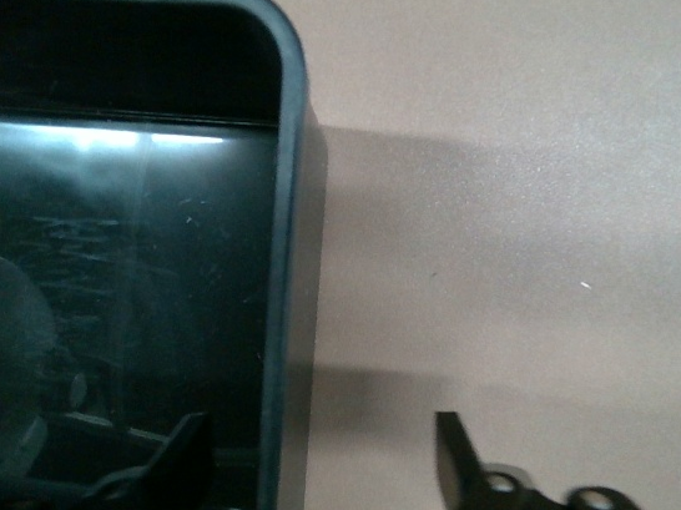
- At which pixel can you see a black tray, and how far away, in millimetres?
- <280, 263>, 91 mm
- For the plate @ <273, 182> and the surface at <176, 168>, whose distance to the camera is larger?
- no plate in this image
